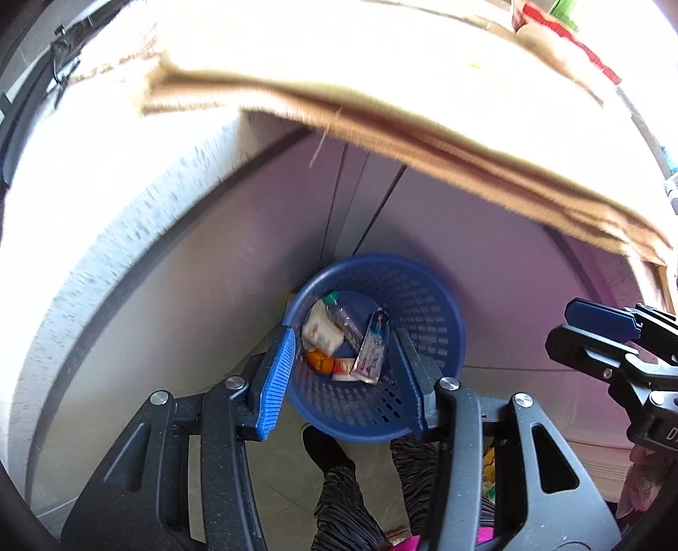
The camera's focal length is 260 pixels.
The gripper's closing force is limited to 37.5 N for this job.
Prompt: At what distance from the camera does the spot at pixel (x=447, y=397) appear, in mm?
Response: 68

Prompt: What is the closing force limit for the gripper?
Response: 37.5 N

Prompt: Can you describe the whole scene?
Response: The camera looks down past black and blue gripper jaws at a round blue basket with several small packages and containers inside. A speckled pale counter with a tan cloth on it curves around the top of the view, with light cabinet doors underneath. Someone's legs in dark trousers and a dark shoe can be seen below the basket.

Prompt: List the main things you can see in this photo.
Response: Blue basket with small items, gripper jaws, countertop, folded cloth, cabinet doors, a person's legs

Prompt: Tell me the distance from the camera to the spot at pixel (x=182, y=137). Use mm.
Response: 69

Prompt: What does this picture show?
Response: A gripper is positioned over a blue plastic basket holding a few small items, next to a counter with pale cabinets below it.

